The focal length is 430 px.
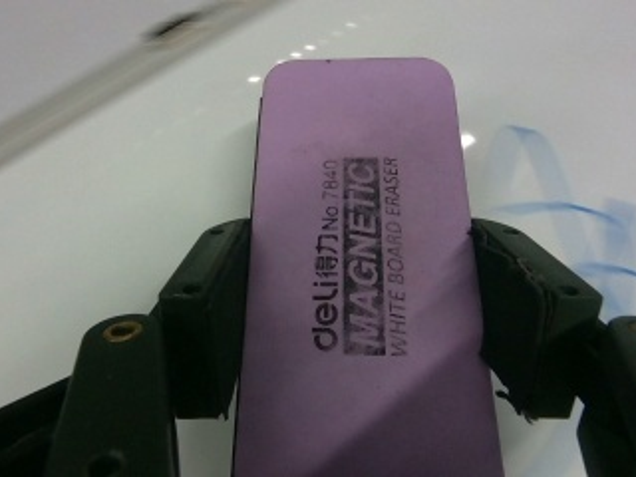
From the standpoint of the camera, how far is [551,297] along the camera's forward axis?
0.215 ft

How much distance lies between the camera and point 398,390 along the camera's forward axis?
78 millimetres

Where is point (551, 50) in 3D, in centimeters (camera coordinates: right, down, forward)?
(8.0, -6.5, 14.7)

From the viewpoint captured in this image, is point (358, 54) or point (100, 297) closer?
point (100, 297)

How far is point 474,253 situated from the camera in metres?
0.09

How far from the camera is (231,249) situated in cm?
8.2

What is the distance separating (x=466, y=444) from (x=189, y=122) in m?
0.13

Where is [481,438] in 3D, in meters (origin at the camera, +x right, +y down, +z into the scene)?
(0.029, 0.035, 0.075)

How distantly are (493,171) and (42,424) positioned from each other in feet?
0.41

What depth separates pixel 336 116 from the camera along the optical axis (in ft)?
0.33

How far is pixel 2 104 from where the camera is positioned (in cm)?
17.1

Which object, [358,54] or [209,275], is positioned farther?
[358,54]

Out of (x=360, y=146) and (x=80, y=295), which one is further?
(x=80, y=295)

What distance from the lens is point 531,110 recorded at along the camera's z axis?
139mm

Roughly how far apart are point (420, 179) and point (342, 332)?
0.04 meters

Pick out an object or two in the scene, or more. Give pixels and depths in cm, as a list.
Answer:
- purple eraser (358,269): 8.6 cm

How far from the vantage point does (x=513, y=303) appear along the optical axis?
0.07 meters

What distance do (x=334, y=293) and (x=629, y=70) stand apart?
0.13 m
